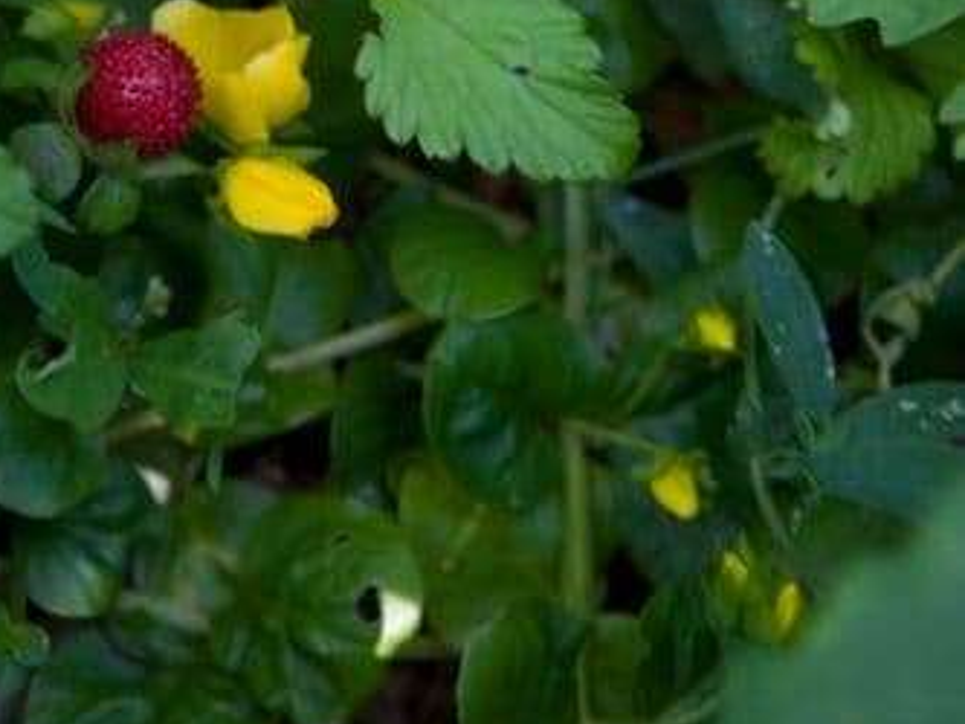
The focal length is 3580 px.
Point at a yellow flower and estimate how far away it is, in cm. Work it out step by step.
Position in the image: (241, 65)
Opposite edges: (178, 1), (294, 117)
Size in the image = √((294 − 178)² + (117 − 1)²) = 164 px
Real size ≈ 1.4 cm
Depth = focal length × real size ÷ size in the image = 3580 × 1.4 ÷ 164 = 30.6 cm
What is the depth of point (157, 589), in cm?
32.1
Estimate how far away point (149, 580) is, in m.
0.321
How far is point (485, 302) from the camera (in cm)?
31.5
